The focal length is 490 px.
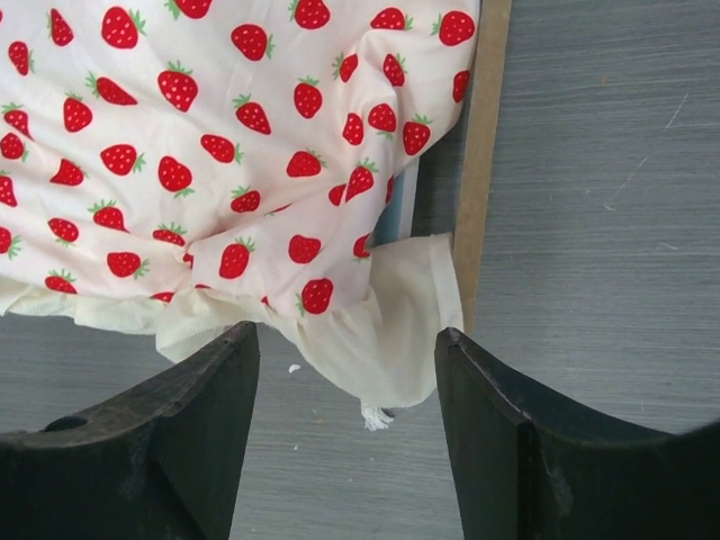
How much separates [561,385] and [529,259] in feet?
0.308

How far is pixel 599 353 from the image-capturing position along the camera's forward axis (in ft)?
1.136

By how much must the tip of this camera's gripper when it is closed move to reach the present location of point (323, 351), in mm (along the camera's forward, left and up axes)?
(77, 13, -18)

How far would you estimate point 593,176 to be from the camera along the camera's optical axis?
35.1 cm

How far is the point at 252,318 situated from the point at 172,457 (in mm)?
160

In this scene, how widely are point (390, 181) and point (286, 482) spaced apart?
10.52 inches

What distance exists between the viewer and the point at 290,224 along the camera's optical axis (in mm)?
234

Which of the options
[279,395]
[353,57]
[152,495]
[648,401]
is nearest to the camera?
[152,495]

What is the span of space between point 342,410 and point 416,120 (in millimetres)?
230

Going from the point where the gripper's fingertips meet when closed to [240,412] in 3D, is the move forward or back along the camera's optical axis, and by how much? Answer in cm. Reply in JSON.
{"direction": "back", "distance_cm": 2.4}

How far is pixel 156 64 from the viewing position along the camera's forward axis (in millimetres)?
204

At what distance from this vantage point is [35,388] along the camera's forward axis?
42.8 cm

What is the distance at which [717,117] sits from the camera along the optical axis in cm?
33.8

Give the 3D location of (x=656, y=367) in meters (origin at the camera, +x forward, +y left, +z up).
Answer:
(0.339, -0.208, -0.068)

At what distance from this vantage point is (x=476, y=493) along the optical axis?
0.100 meters

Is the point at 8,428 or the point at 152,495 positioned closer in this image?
the point at 152,495

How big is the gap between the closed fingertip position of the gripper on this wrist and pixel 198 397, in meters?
0.064

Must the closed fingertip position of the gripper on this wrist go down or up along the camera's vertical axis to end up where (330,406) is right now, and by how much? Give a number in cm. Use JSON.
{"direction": "down", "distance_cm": 8.7}

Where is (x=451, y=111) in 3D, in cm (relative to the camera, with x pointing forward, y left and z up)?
(25.2, -4.7, 8.2)

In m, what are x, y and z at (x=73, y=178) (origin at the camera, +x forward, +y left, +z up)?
(0.239, 0.142, 0.045)

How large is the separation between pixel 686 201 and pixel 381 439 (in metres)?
0.278

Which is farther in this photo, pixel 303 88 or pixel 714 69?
pixel 714 69

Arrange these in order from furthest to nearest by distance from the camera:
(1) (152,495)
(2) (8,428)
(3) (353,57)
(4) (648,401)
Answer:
(2) (8,428)
(4) (648,401)
(3) (353,57)
(1) (152,495)

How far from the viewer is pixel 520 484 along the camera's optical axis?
74 mm

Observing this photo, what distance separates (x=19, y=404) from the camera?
430 millimetres

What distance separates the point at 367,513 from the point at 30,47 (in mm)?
364

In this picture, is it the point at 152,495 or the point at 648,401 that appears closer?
the point at 152,495
